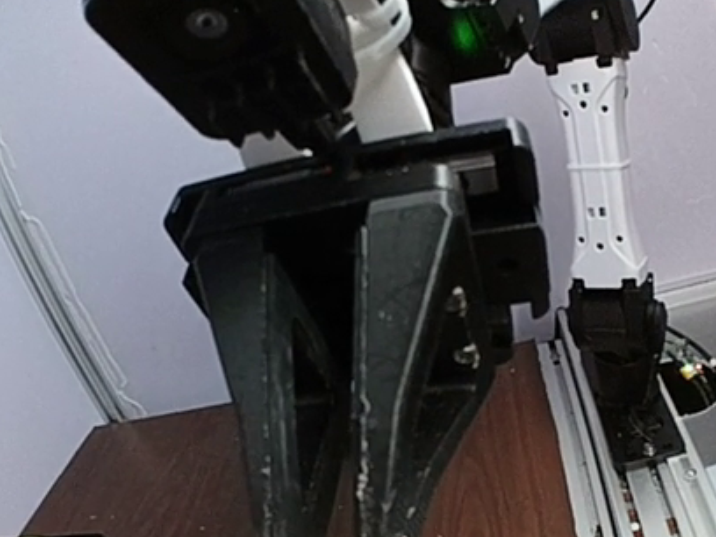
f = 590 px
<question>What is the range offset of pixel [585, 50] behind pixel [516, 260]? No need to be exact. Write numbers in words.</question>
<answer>Twenty-seven centimetres.</answer>
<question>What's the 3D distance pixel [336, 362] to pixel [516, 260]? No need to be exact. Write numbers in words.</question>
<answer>Six centimetres.</answer>
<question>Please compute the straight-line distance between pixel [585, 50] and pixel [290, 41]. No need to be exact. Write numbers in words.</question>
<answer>Forty centimetres.</answer>
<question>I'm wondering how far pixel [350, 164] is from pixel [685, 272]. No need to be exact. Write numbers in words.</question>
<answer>Seventy centimetres.</answer>
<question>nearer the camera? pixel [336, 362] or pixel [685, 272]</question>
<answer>Pixel [336, 362].</answer>
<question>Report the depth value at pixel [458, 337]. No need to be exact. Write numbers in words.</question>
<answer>Fourteen centimetres.</answer>
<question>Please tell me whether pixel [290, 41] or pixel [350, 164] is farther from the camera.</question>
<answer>Pixel [350, 164].</answer>
